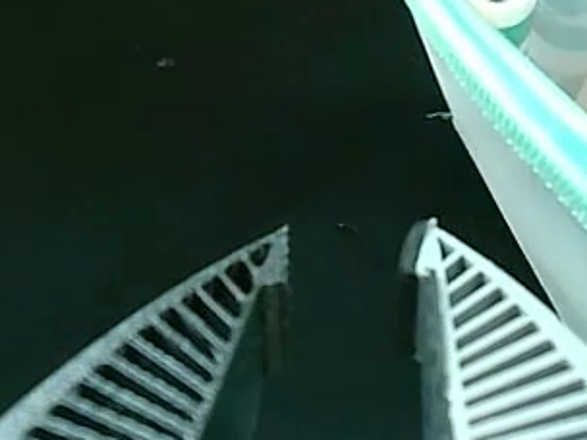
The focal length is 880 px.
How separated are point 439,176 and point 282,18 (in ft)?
0.32

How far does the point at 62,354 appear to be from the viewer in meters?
0.36

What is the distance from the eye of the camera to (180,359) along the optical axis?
0.12 metres

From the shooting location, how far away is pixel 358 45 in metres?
0.37

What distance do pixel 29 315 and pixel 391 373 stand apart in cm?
14.4

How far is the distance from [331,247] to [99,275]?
9.4 centimetres

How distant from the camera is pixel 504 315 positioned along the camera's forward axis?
11.2 cm

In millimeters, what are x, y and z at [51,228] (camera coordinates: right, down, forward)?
(-99, 3, 371)

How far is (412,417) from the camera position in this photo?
0.34 m

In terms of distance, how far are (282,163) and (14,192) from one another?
11.2cm

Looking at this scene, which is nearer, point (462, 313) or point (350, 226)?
point (462, 313)

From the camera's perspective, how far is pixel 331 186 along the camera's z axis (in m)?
0.36

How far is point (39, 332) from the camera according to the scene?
0.36 metres

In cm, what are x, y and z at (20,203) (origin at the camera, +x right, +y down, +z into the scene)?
(-11.3, -0.7, 37.4)

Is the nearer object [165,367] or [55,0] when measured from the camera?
[165,367]

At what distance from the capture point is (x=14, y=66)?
39.3cm

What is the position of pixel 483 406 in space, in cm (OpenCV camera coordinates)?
(2.1, 2.0, 9.7)

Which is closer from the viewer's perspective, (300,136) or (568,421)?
(568,421)

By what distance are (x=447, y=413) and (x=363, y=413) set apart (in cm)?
24.5

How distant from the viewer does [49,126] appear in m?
0.38

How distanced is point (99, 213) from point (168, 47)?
0.256ft
